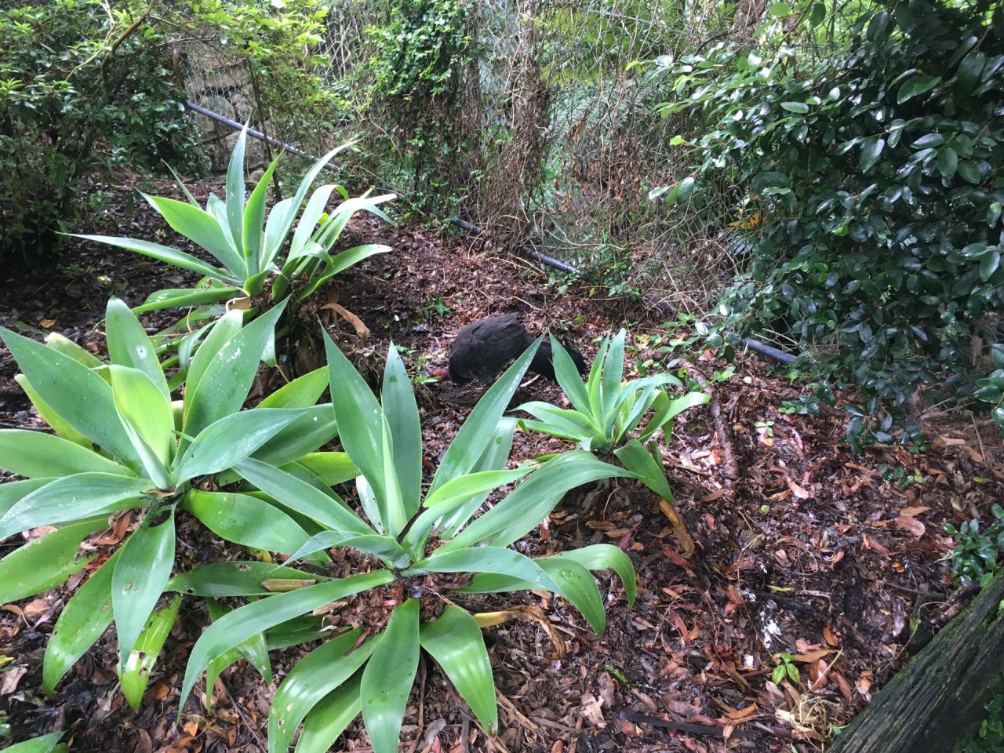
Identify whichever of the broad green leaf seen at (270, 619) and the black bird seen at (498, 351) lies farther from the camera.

black bird

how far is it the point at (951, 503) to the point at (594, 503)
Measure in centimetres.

117.3

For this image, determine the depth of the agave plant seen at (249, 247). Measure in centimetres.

223.5

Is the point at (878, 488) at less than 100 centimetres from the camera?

No

